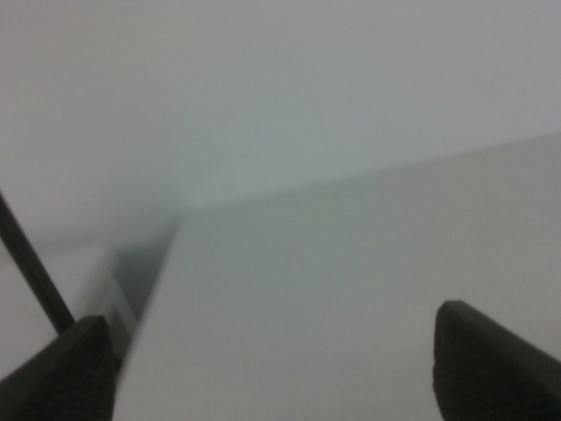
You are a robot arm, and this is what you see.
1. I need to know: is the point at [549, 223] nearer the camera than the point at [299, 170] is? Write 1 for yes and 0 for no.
1
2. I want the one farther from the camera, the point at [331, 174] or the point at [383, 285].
The point at [331, 174].
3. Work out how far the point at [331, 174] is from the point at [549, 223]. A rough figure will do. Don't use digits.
Two hundred forty-seven millimetres.
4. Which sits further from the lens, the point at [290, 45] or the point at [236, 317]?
The point at [290, 45].
